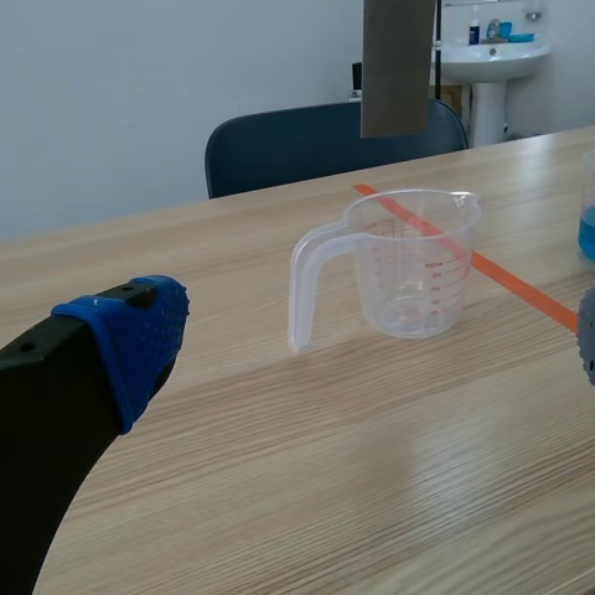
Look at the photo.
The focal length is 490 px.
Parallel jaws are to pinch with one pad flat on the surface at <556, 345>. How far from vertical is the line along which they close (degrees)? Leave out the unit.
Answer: 0
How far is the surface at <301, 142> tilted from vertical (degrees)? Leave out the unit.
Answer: 27
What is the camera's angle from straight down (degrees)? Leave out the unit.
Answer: 60
